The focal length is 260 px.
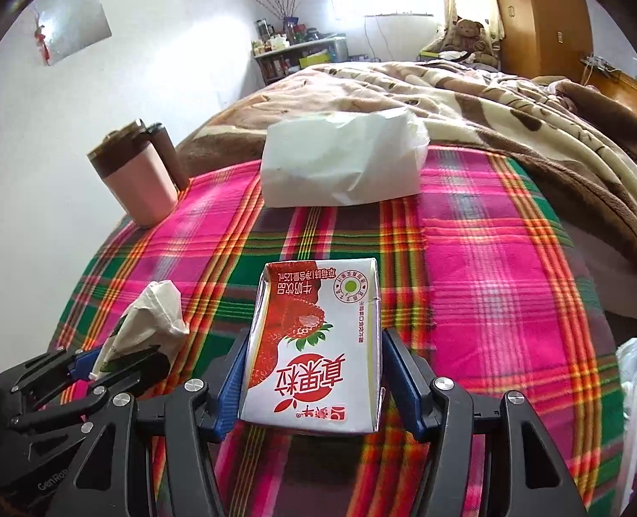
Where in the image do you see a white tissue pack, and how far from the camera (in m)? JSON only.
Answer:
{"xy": [342, 159], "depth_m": 0.193}

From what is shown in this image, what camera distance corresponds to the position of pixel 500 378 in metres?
0.104

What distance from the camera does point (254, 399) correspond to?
0.083 m

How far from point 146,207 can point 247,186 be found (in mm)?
138

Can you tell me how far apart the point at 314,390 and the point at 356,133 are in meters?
0.186

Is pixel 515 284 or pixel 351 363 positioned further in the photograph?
pixel 515 284

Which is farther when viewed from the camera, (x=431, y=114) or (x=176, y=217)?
(x=431, y=114)

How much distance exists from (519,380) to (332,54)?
2.260 m

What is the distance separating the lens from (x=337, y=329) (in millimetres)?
95

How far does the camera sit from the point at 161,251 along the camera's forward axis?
0.241 m

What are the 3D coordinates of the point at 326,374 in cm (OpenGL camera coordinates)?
(0.3, -4.0, -8.4)

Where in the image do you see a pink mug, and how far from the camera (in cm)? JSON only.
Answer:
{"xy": [136, 176], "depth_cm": 24.2}

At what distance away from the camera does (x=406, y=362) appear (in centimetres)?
8.5

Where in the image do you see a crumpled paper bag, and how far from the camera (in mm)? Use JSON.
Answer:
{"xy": [153, 319], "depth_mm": 120}

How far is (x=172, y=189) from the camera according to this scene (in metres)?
0.300

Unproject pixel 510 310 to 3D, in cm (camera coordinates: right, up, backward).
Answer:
(11.9, -3.0, -12.6)

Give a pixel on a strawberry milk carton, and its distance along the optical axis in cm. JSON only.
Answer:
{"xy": [317, 353], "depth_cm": 9.0}

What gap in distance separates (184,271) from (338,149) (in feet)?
0.550

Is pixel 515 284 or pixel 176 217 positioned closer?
pixel 515 284

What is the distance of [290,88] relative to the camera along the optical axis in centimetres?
77.5

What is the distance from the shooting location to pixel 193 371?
14.6 centimetres
